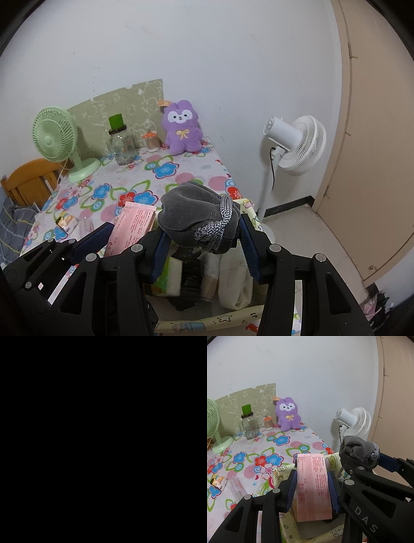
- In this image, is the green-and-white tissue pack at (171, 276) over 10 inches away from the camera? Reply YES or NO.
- NO
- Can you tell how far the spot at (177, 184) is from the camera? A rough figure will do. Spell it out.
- seventeen inches
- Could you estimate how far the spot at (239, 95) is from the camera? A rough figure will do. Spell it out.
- twenty-five inches
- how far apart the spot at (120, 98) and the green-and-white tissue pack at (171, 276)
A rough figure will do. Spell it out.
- twenty-six inches
